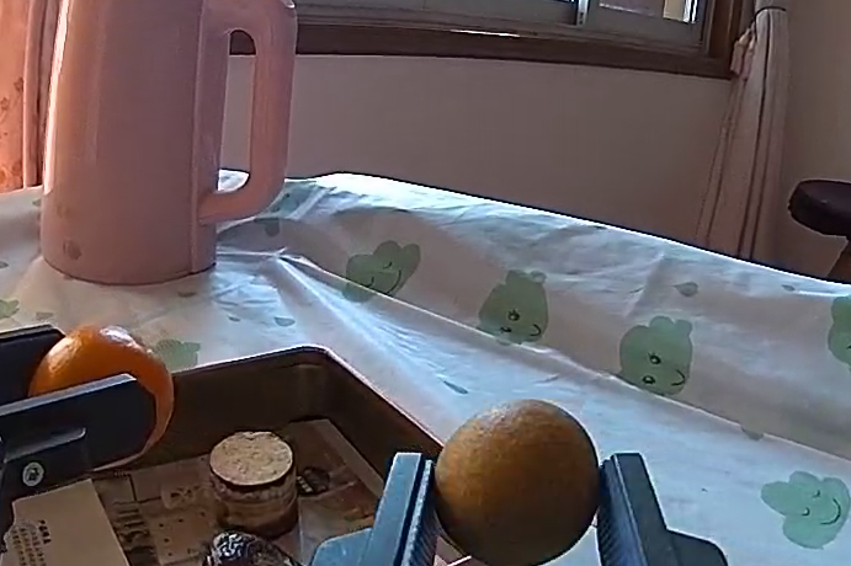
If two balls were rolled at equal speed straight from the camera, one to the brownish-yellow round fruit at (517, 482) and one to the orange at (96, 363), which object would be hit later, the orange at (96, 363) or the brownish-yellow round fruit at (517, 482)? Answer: the orange
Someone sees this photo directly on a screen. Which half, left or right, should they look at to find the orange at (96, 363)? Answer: left
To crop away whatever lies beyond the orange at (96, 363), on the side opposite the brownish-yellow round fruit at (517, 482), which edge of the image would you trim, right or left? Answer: left
